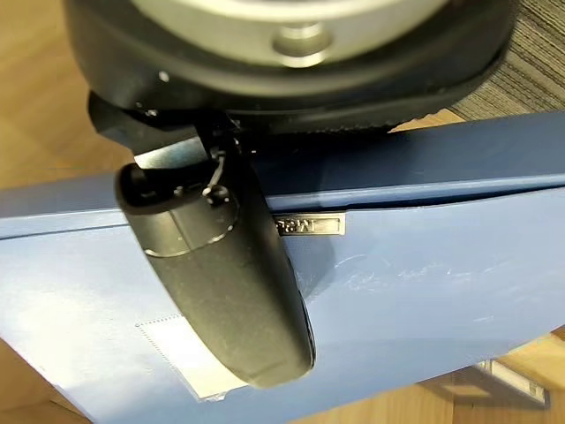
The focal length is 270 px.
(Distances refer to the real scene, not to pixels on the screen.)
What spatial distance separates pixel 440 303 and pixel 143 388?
0.167 metres

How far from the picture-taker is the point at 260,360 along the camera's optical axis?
0.232ft

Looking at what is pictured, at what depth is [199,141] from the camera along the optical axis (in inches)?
2.20

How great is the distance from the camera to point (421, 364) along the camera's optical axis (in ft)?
0.542

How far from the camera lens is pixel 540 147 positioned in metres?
0.095

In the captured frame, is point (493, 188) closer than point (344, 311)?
Yes

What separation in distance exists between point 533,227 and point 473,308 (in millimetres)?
53

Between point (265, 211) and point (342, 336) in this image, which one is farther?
point (342, 336)

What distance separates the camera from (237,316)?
64 millimetres

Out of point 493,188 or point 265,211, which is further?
point 493,188

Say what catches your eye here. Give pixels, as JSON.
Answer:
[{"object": "cover", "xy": [423, 291]}]

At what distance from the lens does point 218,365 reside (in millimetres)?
148

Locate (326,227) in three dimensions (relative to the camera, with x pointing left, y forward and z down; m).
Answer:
(-0.015, 0.089, 0.002)

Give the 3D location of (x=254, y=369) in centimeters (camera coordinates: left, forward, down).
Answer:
(0.7, 7.2, 4.0)

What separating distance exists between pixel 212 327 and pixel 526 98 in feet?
2.623

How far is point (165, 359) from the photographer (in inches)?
5.50

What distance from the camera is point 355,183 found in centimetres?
8.5

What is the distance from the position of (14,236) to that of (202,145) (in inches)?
3.35
